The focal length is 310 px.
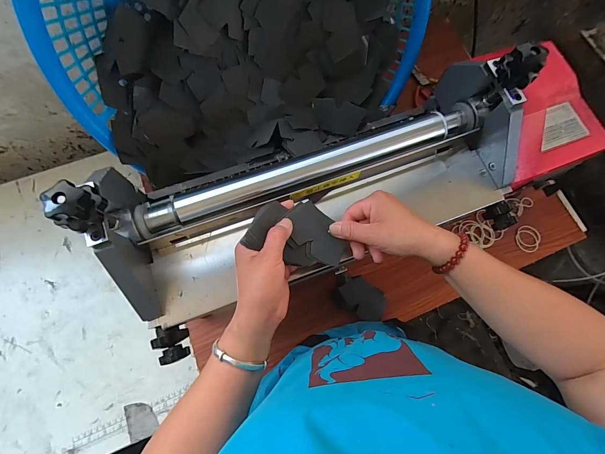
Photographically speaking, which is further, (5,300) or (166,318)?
(5,300)

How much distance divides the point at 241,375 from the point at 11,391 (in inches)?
19.60

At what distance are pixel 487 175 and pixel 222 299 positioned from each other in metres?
0.425

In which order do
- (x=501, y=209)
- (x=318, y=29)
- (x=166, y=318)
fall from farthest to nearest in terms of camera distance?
(x=318, y=29)
(x=501, y=209)
(x=166, y=318)

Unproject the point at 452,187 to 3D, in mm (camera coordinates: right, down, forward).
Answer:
(220, -58, 456)

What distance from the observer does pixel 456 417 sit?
7.60 inches

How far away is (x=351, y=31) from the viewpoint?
532 millimetres

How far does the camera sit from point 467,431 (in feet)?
0.603

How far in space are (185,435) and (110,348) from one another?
0.346 metres

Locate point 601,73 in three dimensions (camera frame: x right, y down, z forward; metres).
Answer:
(0.675, -0.347, 0.695)

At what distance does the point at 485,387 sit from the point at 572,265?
44.00 inches

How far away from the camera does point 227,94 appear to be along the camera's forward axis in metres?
0.536

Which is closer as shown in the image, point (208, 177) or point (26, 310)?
point (208, 177)

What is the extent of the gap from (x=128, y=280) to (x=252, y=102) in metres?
0.360

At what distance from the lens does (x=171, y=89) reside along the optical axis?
19.60 inches

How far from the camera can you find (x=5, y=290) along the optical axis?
57.3cm

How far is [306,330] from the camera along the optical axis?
2.065 ft

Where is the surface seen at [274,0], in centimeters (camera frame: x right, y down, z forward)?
(-4.4, -35.7, 49.1)

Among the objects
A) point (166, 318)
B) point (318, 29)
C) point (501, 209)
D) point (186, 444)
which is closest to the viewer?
point (186, 444)

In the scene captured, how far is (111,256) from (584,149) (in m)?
0.697

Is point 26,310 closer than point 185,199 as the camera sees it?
No

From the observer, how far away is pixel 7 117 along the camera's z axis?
58.5 cm

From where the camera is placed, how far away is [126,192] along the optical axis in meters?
0.423
